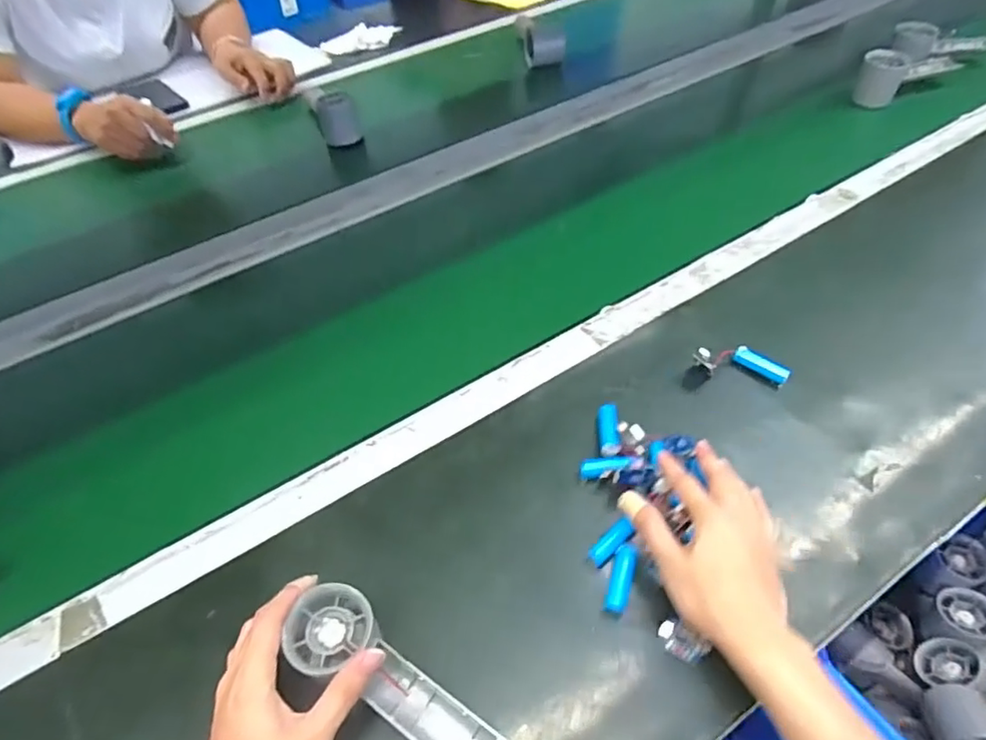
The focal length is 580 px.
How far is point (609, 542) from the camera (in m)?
0.443
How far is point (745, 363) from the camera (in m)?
0.530
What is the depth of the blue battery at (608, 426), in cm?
50.8
